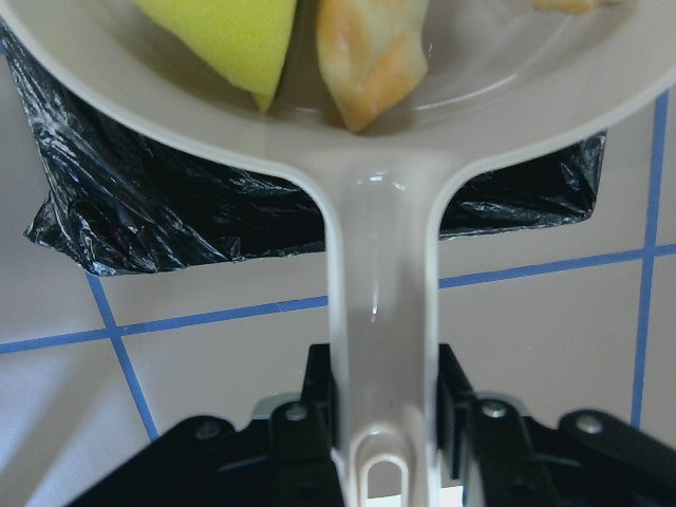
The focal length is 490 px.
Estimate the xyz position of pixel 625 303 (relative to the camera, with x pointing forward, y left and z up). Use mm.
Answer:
(443, -251, -46)

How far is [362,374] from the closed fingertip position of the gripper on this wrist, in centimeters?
2.3

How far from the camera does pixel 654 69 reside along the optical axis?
0.134 m

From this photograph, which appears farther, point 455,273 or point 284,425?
point 455,273

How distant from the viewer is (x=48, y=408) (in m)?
0.463

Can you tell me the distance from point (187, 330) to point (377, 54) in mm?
341

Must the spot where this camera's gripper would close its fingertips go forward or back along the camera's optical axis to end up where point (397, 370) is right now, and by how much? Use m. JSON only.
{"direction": "back", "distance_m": 0.021}

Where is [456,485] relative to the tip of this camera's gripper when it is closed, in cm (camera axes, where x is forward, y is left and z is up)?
(7.4, -4.1, -7.2)

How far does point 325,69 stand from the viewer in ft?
0.539

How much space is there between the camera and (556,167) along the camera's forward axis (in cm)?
30.1

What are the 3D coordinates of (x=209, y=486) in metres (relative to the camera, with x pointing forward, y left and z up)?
(0.097, 0.027, -0.046)

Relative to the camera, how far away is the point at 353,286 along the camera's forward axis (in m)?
0.138

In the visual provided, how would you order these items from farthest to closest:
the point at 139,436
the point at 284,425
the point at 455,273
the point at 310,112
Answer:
1. the point at 139,436
2. the point at 455,273
3. the point at 310,112
4. the point at 284,425

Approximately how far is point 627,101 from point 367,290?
0.087 metres

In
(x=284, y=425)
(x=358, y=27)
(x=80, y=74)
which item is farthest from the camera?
(x=358, y=27)

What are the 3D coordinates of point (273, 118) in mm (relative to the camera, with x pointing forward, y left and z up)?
(178, 27, 48)

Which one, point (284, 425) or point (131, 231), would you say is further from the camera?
point (131, 231)

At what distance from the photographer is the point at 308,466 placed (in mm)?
84

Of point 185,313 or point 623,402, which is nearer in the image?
point 185,313

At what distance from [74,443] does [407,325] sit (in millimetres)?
472

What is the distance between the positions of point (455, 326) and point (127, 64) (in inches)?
14.11

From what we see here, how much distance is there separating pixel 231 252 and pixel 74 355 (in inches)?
9.25

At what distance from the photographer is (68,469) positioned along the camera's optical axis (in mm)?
490

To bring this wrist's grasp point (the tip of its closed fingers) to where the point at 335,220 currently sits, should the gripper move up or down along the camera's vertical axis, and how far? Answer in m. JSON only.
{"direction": "up", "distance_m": 0.048}

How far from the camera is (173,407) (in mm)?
467

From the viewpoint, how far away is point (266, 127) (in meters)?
0.171

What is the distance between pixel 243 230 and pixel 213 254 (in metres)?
0.023
